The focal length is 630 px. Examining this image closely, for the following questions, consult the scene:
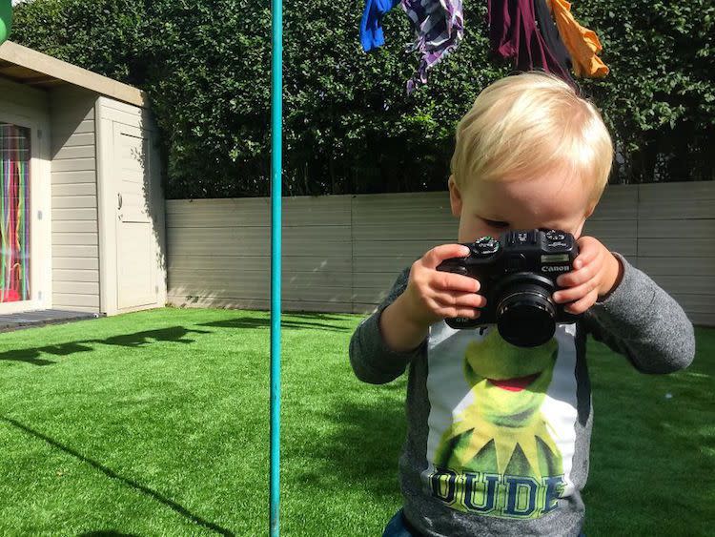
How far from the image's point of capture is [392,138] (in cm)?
873

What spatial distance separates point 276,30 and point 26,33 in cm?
1250

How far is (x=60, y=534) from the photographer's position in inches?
91.3

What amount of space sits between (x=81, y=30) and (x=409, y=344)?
1226 cm

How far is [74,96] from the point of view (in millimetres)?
8820

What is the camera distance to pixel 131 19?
34.7 feet

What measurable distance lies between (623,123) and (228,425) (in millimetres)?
6472

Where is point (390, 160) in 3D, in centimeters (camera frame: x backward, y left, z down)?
(-892, -47, -153)

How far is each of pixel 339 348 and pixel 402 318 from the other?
4936 mm

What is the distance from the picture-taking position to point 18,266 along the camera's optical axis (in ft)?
28.0

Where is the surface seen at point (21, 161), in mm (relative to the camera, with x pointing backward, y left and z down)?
(-8508, 4537, -1441)

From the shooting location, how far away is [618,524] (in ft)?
7.96

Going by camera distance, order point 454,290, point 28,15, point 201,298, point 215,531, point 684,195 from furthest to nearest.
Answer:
point 28,15 > point 201,298 > point 684,195 > point 215,531 > point 454,290

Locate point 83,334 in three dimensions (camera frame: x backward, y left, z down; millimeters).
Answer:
(-6887, 2995, 719)

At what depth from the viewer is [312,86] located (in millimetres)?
8867

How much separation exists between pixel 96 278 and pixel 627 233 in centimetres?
717

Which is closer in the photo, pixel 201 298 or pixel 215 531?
pixel 215 531

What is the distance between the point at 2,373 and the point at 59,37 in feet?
29.6

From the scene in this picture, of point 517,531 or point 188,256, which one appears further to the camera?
point 188,256

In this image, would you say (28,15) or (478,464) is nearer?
(478,464)

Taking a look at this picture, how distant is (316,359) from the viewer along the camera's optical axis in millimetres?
5371

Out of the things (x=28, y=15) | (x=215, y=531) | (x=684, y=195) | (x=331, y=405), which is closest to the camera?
(x=215, y=531)

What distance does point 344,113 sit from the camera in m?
8.73
